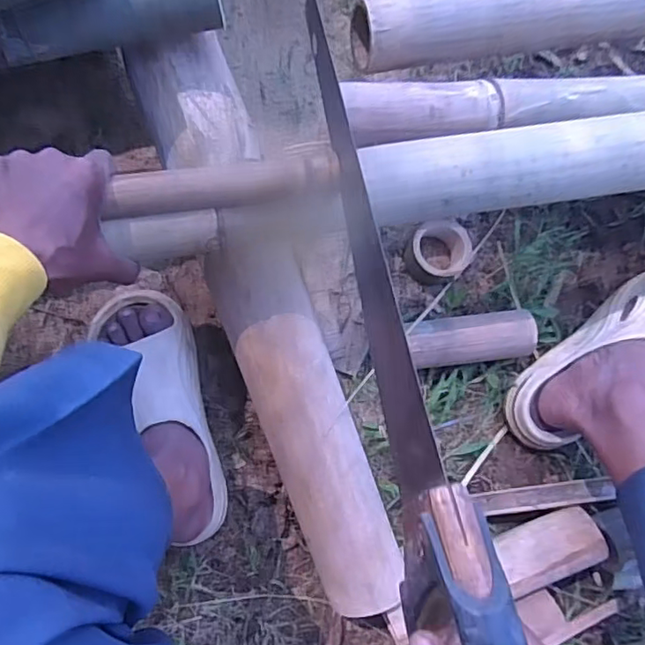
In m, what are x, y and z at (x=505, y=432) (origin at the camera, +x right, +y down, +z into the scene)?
(0.206, 0.127, 0.663)

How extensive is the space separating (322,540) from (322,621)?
0.435ft

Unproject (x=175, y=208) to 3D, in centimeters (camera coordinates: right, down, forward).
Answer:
(-10.6, -8.0, 41.7)

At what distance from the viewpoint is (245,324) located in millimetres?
534

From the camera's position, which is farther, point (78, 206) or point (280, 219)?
point (280, 219)

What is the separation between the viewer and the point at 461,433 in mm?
657

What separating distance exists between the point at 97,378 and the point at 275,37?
1.638 ft

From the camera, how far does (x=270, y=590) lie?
23.78 inches

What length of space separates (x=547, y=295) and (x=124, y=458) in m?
0.522

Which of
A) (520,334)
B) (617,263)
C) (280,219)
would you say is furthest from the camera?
(617,263)

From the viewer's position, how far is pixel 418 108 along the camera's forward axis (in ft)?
1.765

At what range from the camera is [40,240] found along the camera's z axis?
14.08 inches

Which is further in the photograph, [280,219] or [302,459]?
[302,459]

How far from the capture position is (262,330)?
1.729ft

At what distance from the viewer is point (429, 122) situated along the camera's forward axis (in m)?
0.540

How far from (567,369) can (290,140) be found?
0.389 metres

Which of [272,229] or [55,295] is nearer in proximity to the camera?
[272,229]

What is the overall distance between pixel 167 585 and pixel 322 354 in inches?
11.73

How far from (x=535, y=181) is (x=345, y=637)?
50.2 cm

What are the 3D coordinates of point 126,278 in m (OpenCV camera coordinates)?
(-0.149, -0.032, 0.433)

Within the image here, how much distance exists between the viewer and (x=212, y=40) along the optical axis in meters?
0.526

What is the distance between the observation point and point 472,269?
0.680 metres

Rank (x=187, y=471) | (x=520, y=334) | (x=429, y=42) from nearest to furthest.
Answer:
(x=187, y=471) → (x=429, y=42) → (x=520, y=334)
